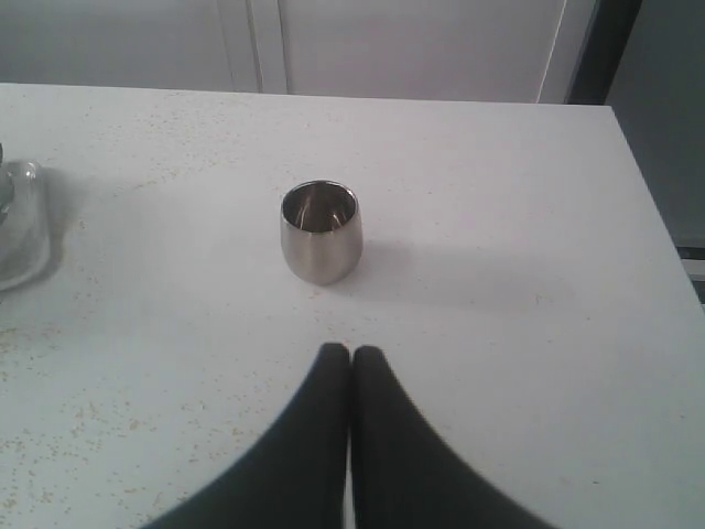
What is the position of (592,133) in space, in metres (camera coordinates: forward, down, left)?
(0.653, -0.130, -0.287)

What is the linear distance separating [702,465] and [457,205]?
30.3 cm

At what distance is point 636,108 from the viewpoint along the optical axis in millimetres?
1052

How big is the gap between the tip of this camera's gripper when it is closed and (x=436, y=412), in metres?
0.316

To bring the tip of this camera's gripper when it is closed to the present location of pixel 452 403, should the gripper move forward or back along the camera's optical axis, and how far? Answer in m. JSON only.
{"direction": "forward", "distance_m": 0.298}

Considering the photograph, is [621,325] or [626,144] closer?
[621,325]

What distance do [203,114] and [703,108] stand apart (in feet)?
2.862

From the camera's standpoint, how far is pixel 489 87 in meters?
1.125

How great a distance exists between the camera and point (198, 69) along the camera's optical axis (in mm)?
1153

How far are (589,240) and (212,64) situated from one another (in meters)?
0.884

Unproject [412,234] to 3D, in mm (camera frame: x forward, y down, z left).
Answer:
(544, -8, -61)

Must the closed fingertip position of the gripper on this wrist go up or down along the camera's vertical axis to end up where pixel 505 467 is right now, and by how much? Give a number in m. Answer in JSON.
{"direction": "down", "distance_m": 0.126}

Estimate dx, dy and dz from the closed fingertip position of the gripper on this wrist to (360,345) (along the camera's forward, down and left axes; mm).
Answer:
(336, 55, -8)

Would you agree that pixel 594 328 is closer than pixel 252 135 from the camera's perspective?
Yes

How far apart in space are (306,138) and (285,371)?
0.320m

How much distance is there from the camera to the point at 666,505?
365mm

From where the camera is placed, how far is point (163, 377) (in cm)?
43.9

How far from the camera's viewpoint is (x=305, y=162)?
62.9 cm

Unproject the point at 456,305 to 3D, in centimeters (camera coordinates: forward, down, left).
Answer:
(48.2, 5.6, -9.3)

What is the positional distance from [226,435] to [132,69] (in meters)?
0.995

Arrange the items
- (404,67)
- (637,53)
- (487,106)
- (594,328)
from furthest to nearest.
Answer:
1. (404,67)
2. (637,53)
3. (487,106)
4. (594,328)

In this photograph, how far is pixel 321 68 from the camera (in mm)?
1130

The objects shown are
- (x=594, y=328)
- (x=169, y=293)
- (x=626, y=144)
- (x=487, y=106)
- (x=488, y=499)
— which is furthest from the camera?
(x=487, y=106)

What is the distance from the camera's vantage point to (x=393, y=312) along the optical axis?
0.478m

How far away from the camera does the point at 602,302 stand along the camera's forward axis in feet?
1.580

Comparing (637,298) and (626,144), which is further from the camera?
(626,144)

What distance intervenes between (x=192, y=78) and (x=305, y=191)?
80.6cm
